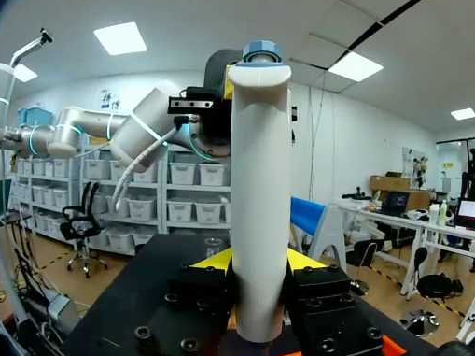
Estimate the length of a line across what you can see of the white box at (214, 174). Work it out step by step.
Real span ≈ 25.8 cm
Edges: (200, 174), (223, 174)
Span in pixels = 223 − 200 = 23 px
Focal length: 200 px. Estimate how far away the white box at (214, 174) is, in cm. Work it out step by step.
Distance from the camera = focal length × real span / span in pixels = 200 × 25.8 / 23 = 224.3 cm
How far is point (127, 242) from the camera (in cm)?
181.0
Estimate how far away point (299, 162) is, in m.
2.894
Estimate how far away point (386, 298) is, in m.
1.324
